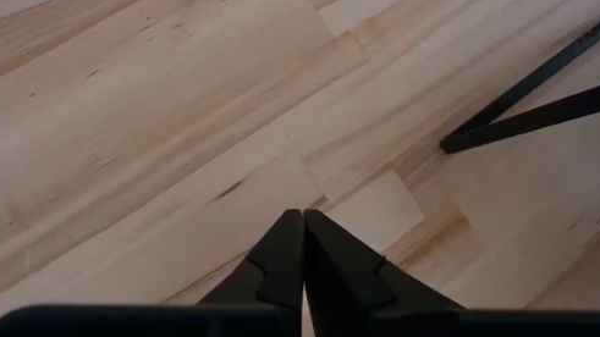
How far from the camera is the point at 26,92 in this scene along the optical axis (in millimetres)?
222

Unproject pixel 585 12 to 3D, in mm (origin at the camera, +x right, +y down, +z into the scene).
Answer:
(226, -124, 330)

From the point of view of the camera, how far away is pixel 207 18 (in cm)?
25.4

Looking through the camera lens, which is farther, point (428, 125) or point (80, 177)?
point (428, 125)

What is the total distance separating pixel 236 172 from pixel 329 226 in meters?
0.164

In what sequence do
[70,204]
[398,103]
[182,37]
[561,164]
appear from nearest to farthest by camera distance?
[70,204]
[182,37]
[398,103]
[561,164]

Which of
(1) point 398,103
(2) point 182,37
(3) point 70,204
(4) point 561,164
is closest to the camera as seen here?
(3) point 70,204

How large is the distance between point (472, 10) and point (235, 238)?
0.793ft

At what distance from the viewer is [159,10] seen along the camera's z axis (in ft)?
0.810

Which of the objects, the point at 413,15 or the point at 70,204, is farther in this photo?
the point at 413,15

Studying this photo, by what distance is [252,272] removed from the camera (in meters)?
0.069

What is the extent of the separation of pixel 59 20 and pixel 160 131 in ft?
0.306

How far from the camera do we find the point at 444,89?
0.292 meters

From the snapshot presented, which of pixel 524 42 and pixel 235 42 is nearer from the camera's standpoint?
pixel 235 42

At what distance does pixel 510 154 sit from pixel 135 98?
0.867 ft

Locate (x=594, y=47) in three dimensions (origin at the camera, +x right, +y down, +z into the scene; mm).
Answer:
(230, -96, 327)

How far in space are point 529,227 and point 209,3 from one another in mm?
274

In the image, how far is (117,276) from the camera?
8.90 inches

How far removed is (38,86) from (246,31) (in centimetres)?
13.4

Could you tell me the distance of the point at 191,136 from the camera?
0.245 m

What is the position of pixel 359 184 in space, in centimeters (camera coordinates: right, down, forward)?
(3.9, 1.1, 26.9)

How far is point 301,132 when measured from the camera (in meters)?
0.263

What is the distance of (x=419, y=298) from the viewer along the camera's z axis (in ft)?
0.206
